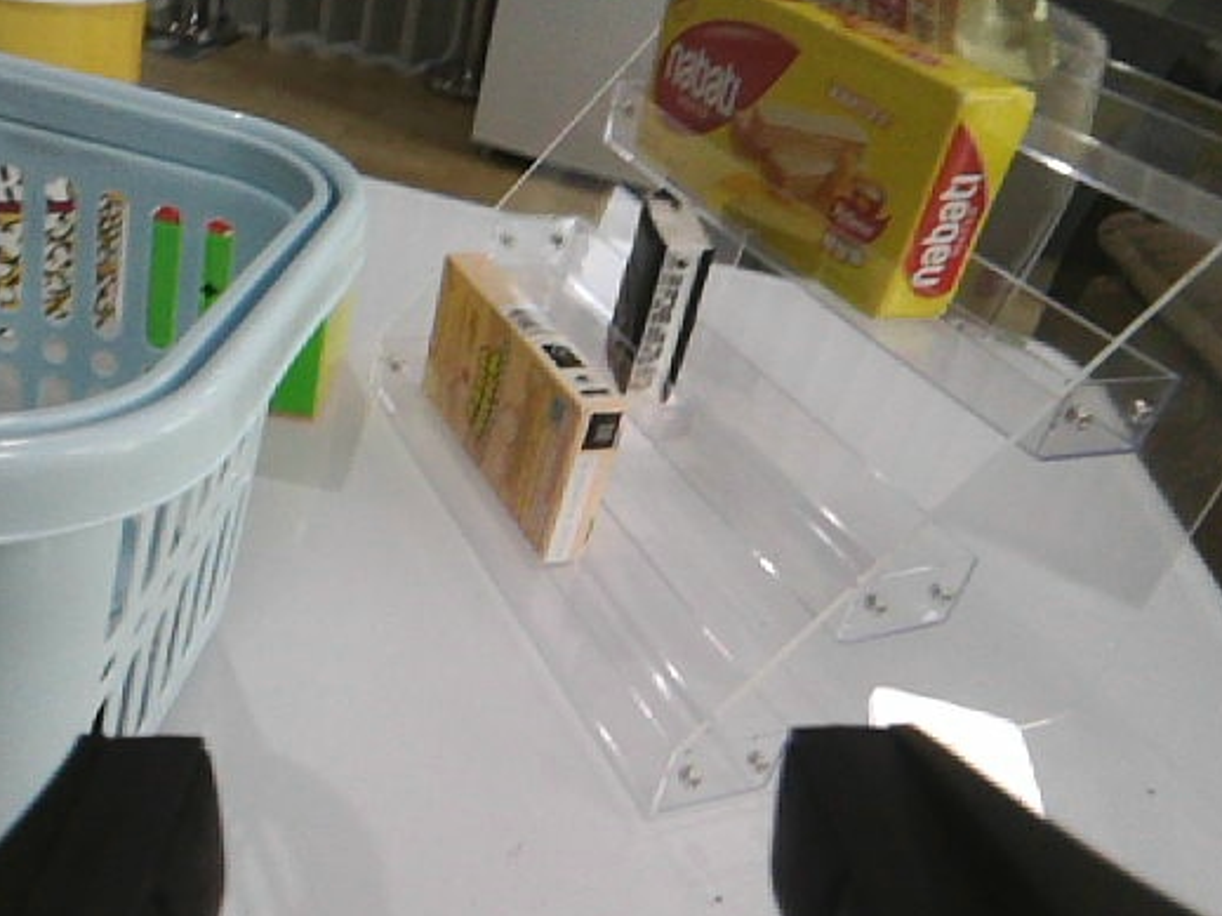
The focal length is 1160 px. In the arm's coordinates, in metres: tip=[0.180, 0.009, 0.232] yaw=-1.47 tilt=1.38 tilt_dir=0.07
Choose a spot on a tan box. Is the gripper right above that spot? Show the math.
Tan box: at (519, 394)
Spot straight below the gripper: below the picture
Gap right in the picture ≈ 0.040 m
Gap up in the picture ≈ 0.396 m
Picture right, in the arm's axes = (cos(yaw), sin(yaw)) = (cos(-1.47), sin(-1.47)) = (0.101, -0.995)
Picture up, in the arm's axes = (-sin(yaw), cos(yaw)) = (0.995, 0.101)
Move = gap right × picture right + gap up × picture up = 0.040 × (0.101, -0.995) + 0.396 × (0.995, 0.101) = (0.398, 0.000) m
New position = tip + move = (0.180, 0.009) + (0.398, 0.000) = (0.578, 0.009) m
Distance to move = √(0.398² + 0.000²) = 0.398 m
Lined up (within 0.02 m)? 0.398 ≥ 0.02, so no
